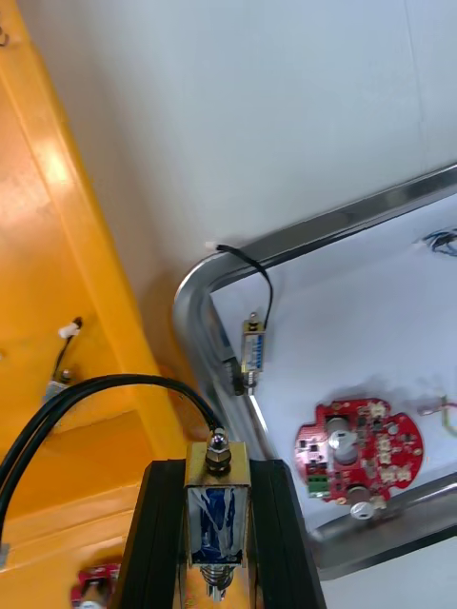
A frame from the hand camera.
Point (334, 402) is 0.0 cm above the work surface.
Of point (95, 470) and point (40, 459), point (40, 459) is lower.
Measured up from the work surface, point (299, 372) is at 0.0 cm.
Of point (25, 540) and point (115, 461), point (25, 540) is higher.
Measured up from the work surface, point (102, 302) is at 6.7 cm.
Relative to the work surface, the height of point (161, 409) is 6.6 cm.
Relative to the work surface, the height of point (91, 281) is 6.7 cm.
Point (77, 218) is 6.7 cm above the work surface.
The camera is 23.0 cm above the work surface.
